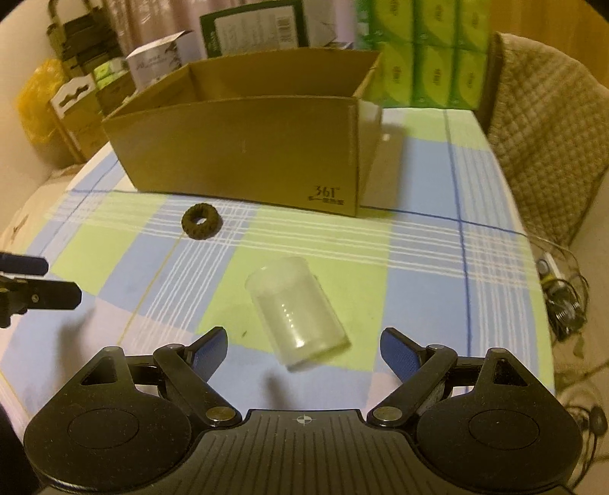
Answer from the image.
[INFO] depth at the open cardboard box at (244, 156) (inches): 10.4
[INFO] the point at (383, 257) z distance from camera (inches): 10.2
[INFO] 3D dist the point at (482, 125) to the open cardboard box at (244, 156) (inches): 22.2
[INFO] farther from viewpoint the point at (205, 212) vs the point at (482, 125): point at (482, 125)
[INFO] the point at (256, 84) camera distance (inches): 15.6
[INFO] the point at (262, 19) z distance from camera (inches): 13.8
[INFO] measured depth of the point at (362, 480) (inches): 1.5
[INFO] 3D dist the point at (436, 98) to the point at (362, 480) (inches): 22.8
